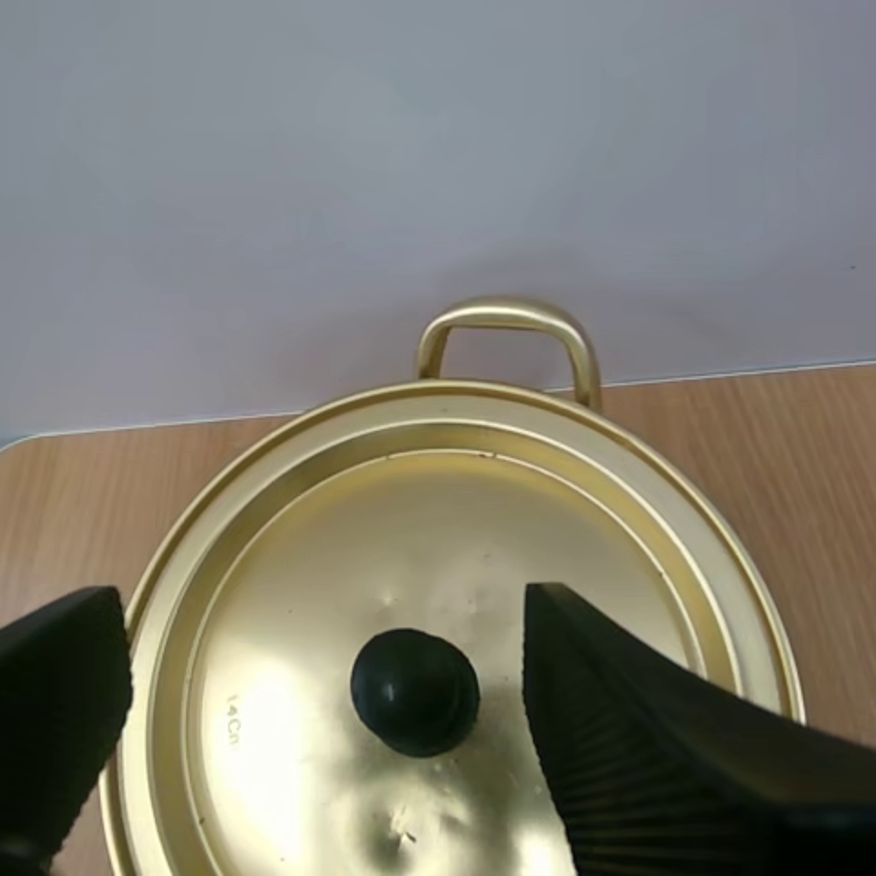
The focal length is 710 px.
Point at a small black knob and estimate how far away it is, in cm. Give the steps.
Location: (417, 690)
Opposite edges: (368, 642), (463, 738)
Apparent size = √((463 - 368)² + (738 - 642)²) = 135 px
Physical size ≈ 3.0 cm
Distance from the camera = focal length × physical size / apparent size = 710 × 3.0 / 135 = 15.8 cm
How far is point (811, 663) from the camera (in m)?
0.22
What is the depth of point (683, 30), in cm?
14.4
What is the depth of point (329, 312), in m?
0.24
